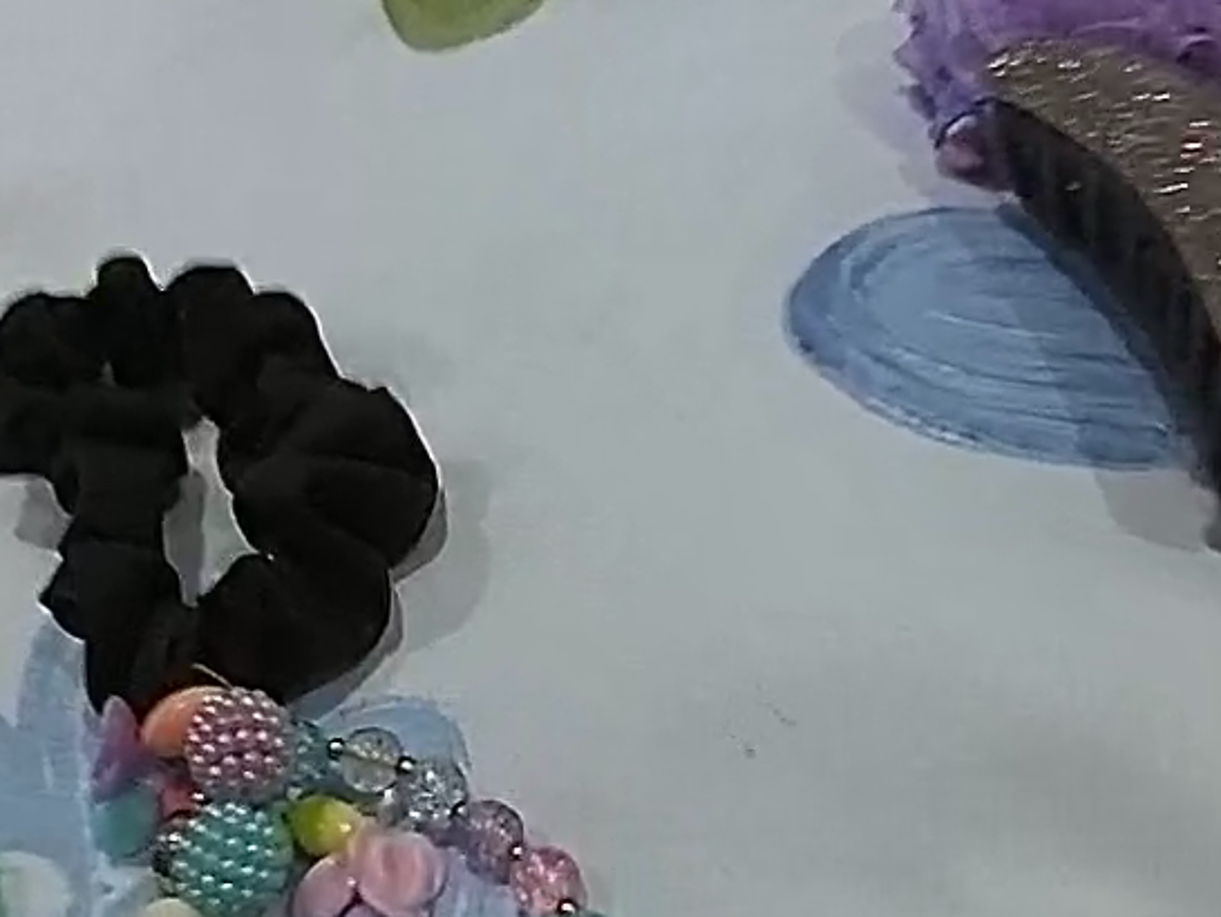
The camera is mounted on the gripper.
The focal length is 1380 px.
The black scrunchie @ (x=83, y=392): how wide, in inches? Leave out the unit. 2.0
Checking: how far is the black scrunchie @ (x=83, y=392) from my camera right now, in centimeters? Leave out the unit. 20.0
